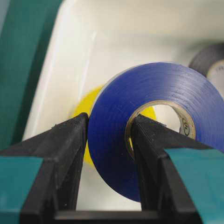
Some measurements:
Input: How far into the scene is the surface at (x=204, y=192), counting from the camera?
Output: roughly 73 mm
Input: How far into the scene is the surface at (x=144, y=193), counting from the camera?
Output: roughly 117 mm
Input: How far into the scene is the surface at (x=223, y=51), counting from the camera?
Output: roughly 251 mm
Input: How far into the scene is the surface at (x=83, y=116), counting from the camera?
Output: roughly 140 mm
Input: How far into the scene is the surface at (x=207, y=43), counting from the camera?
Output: roughly 269 mm
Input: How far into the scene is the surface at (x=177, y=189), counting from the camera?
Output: roughly 75 mm
